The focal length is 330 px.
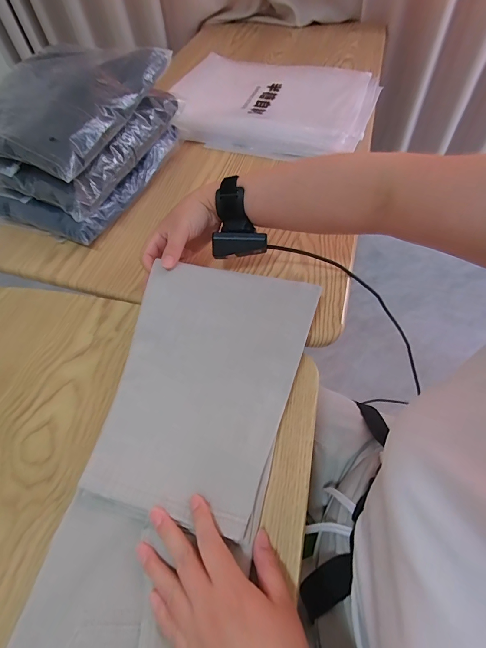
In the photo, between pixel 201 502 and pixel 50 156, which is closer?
pixel 201 502

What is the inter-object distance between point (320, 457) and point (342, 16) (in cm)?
132.2

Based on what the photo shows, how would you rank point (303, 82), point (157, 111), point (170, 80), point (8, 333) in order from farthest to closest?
point (170, 80) > point (303, 82) > point (157, 111) > point (8, 333)

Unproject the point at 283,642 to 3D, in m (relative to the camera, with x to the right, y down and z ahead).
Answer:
(0.027, 0.211, 0.235)

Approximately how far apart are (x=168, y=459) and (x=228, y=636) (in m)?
0.131

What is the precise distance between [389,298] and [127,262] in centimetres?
110.1

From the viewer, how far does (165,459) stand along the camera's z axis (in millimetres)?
317

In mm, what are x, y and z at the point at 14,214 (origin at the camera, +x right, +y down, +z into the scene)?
(-375, -180, 508)

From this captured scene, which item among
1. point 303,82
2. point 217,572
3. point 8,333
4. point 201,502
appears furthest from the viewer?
point 303,82

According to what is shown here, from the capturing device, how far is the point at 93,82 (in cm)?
42.8

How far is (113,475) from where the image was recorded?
0.305 metres

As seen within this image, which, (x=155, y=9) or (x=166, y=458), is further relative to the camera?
(x=155, y=9)

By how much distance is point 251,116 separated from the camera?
64.5 cm

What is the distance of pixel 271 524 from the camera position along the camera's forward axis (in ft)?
1.020

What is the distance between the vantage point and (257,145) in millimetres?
609

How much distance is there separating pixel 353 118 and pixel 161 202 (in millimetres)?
414

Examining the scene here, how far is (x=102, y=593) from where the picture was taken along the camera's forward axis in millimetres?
273

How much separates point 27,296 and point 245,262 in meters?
0.316

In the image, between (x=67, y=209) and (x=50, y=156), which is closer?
(x=50, y=156)

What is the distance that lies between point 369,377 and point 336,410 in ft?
2.087

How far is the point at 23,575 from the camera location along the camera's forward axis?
29.0 centimetres

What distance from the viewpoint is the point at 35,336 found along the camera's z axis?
41.7 centimetres

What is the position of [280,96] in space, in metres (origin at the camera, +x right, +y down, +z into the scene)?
(0.083, -0.509, 0.694)
